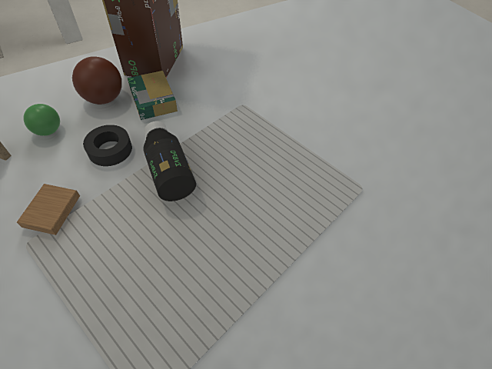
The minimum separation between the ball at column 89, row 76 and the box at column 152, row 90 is 0.4in.
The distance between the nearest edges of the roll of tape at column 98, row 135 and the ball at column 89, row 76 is 1.9in.
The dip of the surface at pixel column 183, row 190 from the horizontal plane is 90 deg.
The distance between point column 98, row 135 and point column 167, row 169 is 5.4in.
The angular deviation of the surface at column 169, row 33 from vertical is 0 deg.
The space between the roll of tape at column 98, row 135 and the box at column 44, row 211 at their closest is 2.0in.
